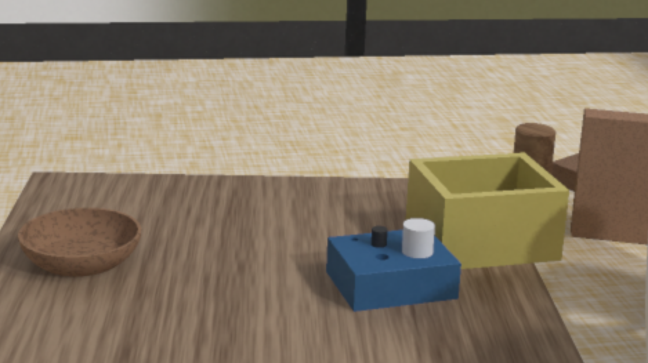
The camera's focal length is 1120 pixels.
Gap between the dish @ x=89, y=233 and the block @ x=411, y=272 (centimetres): 13.5
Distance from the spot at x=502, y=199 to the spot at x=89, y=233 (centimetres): 31.1
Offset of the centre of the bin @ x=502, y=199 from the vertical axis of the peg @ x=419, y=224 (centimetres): 9.8
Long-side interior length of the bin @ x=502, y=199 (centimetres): 8.3
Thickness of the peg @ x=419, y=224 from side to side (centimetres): 2.2
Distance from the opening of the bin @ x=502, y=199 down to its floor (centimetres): 5.0
